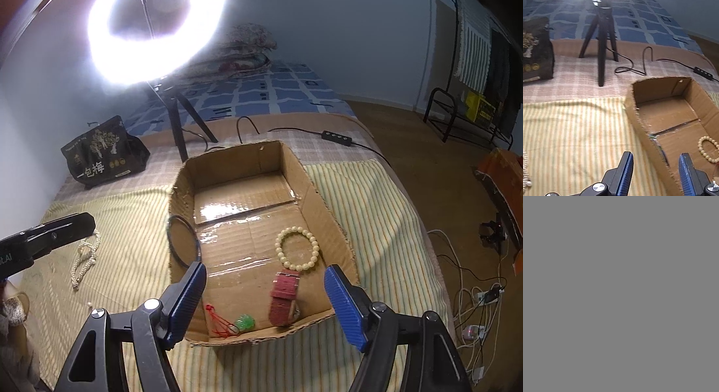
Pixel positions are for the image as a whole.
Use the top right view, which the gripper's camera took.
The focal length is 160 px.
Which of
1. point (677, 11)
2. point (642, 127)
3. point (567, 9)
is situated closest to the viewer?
point (642, 127)

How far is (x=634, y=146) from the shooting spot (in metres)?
0.28

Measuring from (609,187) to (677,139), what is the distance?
0.831ft

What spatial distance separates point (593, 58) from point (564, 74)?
10.1 centimetres

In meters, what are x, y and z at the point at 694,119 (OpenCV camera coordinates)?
(0.168, 0.047, 0.339)

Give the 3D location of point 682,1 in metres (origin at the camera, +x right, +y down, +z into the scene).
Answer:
(0.585, -1.061, 1.420)

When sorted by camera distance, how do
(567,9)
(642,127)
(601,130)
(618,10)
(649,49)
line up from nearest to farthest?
(642,127) → (601,130) → (649,49) → (567,9) → (618,10)

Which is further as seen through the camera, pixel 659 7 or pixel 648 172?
pixel 659 7

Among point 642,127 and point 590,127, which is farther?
point 590,127

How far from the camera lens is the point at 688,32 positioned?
5.639ft

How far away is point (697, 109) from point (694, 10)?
1657 mm

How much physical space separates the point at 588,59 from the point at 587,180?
32.1cm

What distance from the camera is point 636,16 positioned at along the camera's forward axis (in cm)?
82.7

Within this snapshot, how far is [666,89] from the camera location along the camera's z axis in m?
0.35

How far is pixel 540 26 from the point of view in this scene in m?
0.28

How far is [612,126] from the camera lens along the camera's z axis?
30.3cm

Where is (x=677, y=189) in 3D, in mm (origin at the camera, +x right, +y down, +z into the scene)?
(72, 123, 182)

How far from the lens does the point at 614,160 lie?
25.8 cm

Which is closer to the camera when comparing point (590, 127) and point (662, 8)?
point (590, 127)

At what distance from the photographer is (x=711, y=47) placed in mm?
1634

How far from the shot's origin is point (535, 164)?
0.23 m

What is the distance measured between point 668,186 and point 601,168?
111mm

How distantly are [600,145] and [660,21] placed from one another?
831 mm
